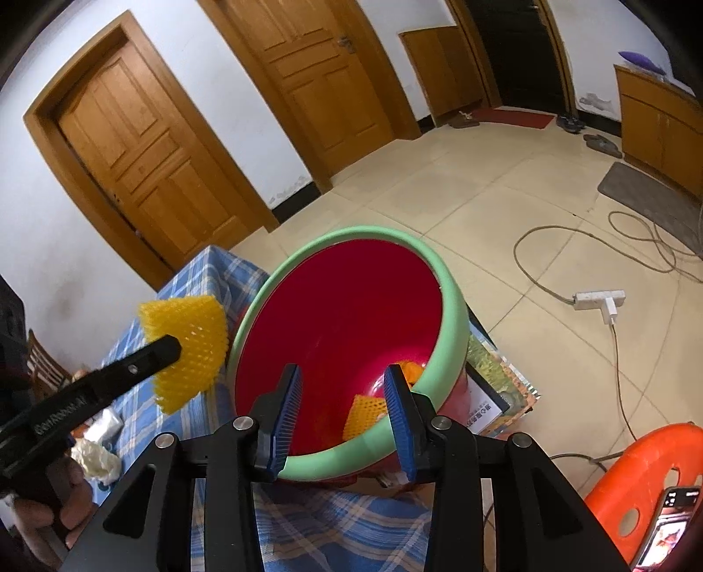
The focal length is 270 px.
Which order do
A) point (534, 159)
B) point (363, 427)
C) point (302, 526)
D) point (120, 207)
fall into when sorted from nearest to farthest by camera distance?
point (302, 526) < point (363, 427) < point (534, 159) < point (120, 207)

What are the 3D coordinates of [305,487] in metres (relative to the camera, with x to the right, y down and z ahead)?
(-0.042, 0.195, 0.234)

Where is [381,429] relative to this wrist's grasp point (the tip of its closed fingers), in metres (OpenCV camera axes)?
(0.019, 0.035, 0.009)

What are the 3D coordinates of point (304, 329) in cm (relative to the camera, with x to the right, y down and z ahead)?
(-5.5, 3.8, 35.6)

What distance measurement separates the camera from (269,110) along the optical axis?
131.5 cm

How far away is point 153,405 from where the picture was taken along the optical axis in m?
0.230

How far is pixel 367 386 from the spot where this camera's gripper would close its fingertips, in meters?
0.323

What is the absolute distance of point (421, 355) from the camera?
0.410 meters

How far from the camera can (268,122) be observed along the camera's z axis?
1356 millimetres

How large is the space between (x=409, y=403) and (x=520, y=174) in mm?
1441

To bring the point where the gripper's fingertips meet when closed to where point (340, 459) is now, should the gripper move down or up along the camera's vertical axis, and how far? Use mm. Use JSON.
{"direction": "down", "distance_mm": 54}

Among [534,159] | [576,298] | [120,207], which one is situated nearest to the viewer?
[576,298]

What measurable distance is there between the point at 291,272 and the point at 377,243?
0.359 ft

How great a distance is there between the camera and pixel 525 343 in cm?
60.5

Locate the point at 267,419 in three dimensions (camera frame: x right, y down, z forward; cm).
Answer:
(-2.6, 3.9, 8.1)

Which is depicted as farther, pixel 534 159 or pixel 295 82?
pixel 295 82

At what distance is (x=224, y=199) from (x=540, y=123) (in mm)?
2419

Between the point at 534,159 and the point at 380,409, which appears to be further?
the point at 534,159

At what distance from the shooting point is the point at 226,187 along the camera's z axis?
164.0cm

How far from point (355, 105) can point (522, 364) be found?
2042 mm

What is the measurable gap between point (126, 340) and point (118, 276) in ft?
4.839

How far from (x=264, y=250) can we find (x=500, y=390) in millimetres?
1559

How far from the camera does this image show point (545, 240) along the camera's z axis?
0.759 metres

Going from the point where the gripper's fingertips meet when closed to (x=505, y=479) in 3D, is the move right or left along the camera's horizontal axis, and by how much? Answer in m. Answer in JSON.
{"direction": "right", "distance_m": 0.046}

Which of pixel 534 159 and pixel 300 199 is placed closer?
pixel 534 159

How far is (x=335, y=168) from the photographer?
191.9 cm

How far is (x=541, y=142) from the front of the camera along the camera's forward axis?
45.06 inches
